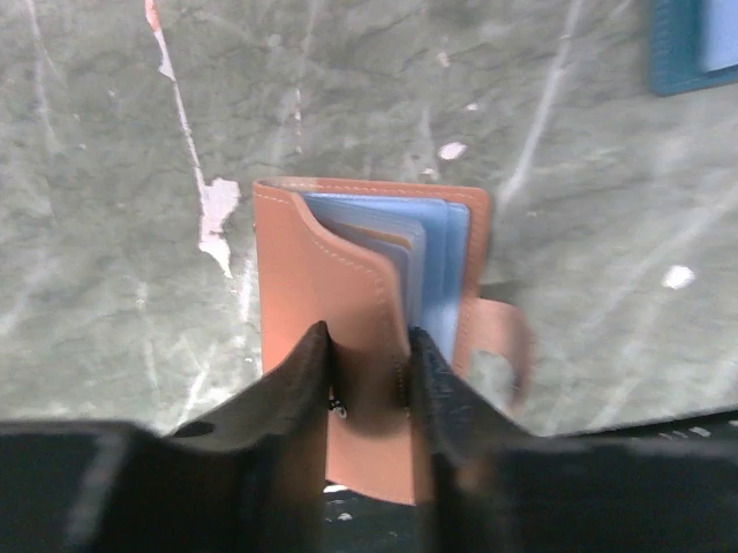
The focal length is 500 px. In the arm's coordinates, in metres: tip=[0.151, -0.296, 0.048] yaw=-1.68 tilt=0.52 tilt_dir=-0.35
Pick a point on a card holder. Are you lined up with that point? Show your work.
Card holder: pixel (328, 281)
Where the gripper would land: (376, 337)
Offset right in the image: about -0.013 m
Offset up in the image: about 0.025 m
Image right, in the arm's axes = (cos(yaw), sin(yaw)) = (cos(-1.68), sin(-1.68)) = (-0.109, -0.994)
Image up, in the arm's axes = (-sin(yaw), cos(yaw)) = (0.994, -0.109)
Move = offset right * image right + offset up * image up = -0.013 * (-0.109, -0.994) + 0.025 * (0.994, -0.109) = (0.026, 0.010) m
New position = tip + move = (0.151, -0.296) + (0.026, 0.010) = (0.177, -0.286) m
Distance to move = sqrt(0.026^2 + 0.010^2) = 0.028 m
Lined up (within 0.02 m)? 0.028 >= 0.02, so no
